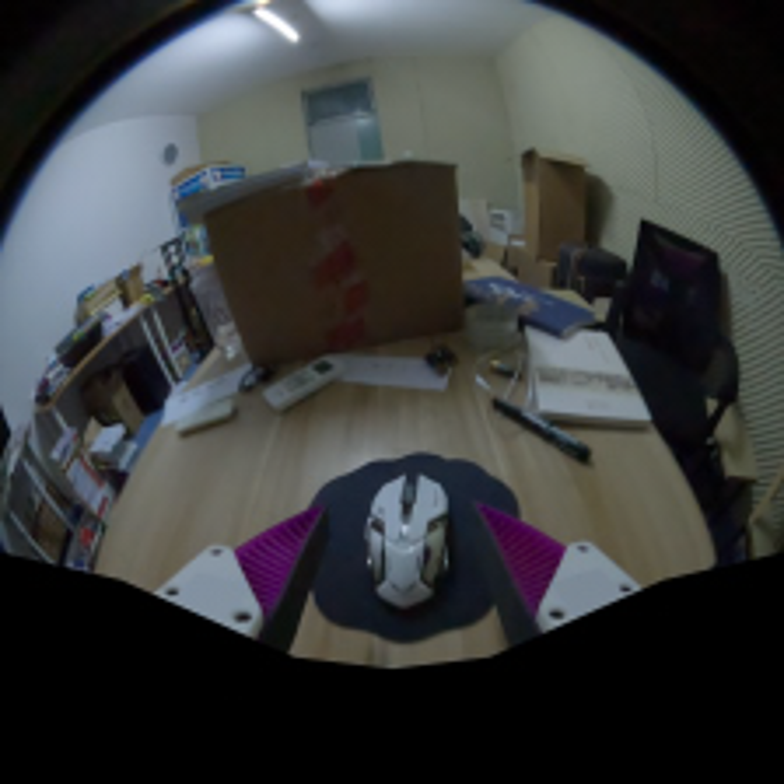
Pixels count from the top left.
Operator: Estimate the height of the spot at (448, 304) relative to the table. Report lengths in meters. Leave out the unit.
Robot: 0.06
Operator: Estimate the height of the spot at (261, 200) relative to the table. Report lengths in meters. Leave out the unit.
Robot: 0.30
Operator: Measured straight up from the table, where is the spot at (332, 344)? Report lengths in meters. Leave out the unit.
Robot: 0.02
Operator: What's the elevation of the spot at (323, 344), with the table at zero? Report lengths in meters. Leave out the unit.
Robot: 0.02
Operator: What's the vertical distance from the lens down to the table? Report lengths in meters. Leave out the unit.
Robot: 0.26
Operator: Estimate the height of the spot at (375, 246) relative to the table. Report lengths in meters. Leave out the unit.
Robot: 0.18
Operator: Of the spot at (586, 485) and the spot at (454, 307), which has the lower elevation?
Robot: spot at (586, 485)
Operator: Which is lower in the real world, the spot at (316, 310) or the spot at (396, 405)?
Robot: spot at (396, 405)
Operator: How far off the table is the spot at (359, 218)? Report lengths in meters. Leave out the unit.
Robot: 0.23
